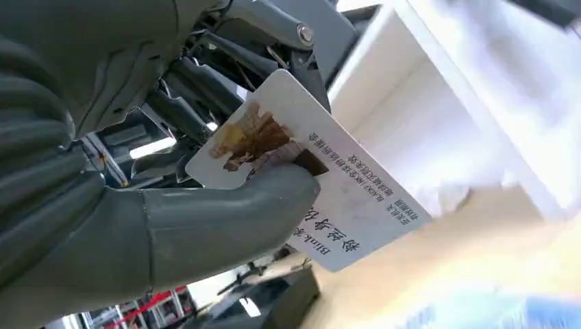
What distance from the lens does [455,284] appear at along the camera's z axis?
0.221m

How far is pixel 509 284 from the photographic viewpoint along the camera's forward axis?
0.183m

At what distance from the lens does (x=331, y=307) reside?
32.2 centimetres

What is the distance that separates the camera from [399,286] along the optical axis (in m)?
0.275

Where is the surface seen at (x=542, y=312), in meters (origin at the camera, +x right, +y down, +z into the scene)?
(0.084, 0.049, 0.101)

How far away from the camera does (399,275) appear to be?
11.99 inches

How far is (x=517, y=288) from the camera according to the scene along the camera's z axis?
0.174 metres

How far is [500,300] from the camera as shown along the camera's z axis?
0.119 meters

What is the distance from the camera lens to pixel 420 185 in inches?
21.52

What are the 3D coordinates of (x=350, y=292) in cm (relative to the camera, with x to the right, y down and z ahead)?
(6.0, 13.9, 33.5)

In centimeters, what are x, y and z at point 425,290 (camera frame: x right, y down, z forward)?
(10.4, 9.8, 23.9)

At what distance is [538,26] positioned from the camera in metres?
0.284
